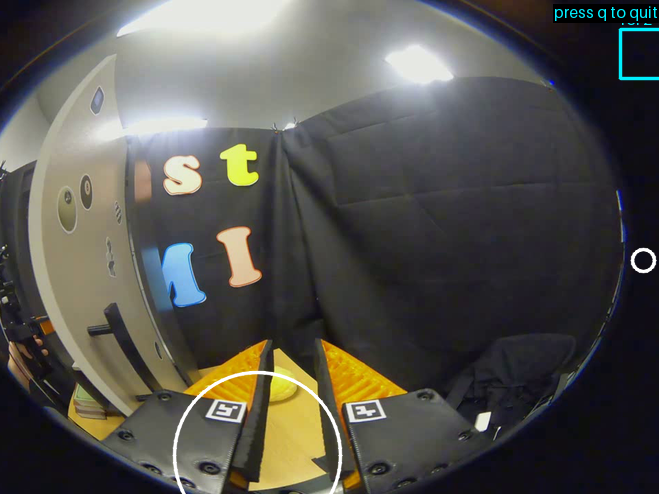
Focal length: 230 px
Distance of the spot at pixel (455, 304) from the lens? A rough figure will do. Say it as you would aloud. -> seventy-six centimetres
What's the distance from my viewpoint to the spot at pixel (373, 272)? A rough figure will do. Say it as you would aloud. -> ninety centimetres
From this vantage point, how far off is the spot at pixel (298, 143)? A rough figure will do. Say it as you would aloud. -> one hundred three centimetres
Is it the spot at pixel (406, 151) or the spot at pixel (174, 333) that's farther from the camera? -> the spot at pixel (406, 151)
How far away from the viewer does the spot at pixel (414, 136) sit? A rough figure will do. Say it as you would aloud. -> seventy-six centimetres
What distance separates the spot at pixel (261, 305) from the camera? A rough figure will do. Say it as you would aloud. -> ninety-five centimetres
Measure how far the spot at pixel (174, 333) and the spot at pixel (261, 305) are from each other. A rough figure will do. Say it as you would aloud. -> fifty-one centimetres
